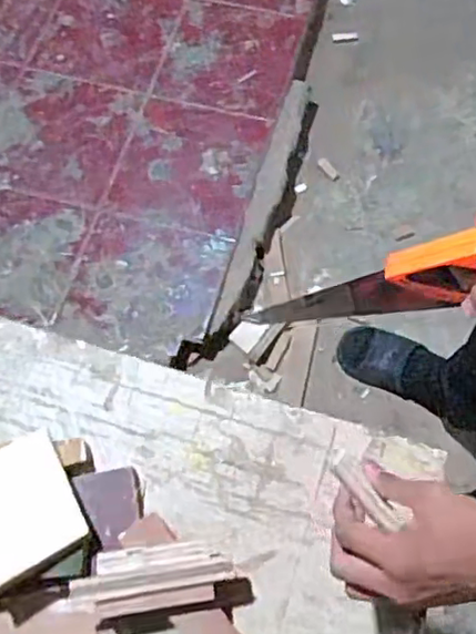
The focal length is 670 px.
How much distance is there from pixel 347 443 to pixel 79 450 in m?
0.26

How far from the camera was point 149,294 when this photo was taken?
137.7cm

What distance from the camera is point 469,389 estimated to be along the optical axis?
1.35 m

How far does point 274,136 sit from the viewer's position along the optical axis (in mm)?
1473

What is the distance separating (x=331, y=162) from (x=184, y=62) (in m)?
0.42

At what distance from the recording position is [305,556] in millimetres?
644

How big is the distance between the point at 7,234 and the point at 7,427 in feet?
2.73

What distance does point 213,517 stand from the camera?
0.67m

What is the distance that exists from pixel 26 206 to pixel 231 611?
1080 mm

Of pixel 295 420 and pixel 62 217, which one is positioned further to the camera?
pixel 62 217

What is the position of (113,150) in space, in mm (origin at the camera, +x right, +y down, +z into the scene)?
(-275, -380, 1504)

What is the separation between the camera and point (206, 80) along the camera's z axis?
4.957 feet

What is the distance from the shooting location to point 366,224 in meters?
1.50

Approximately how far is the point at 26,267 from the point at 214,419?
2.804 ft

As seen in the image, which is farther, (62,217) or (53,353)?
(62,217)

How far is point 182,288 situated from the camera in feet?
4.52

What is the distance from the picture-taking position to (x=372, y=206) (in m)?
1.52

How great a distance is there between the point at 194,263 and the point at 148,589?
0.86 m

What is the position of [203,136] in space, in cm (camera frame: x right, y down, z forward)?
(-7.3, -40.3, 146.3)

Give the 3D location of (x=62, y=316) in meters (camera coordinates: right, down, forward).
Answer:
(-0.342, -0.008, 1.373)
